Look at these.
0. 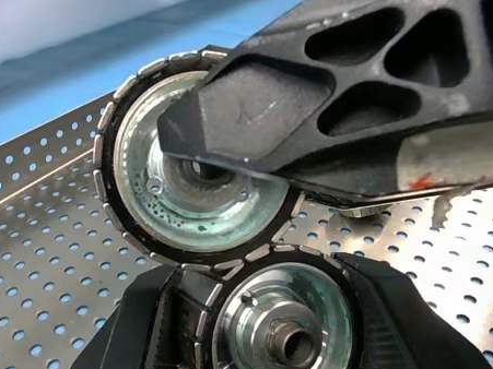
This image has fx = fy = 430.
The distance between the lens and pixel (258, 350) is 0.08 m.
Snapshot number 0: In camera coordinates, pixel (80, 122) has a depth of 0.34 m.
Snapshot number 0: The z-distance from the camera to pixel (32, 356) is 0.20 m.
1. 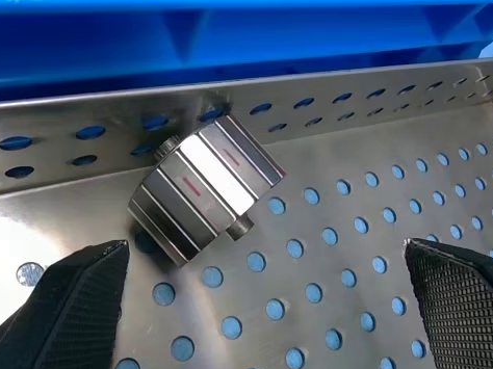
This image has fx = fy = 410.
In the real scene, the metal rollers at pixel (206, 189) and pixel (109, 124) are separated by 0.03 m, point to point.
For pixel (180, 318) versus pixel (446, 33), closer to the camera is pixel (180, 318).
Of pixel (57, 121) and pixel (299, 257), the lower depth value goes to pixel (57, 121).
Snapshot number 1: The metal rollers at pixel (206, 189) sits 0.11 m from the camera.
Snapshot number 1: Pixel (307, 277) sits 0.14 m from the camera.
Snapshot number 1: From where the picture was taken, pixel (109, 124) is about 0.10 m away.
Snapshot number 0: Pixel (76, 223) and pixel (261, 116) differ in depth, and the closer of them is pixel (261, 116).
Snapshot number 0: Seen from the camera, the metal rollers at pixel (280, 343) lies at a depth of 0.07 m.
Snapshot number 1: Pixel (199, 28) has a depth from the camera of 0.10 m.
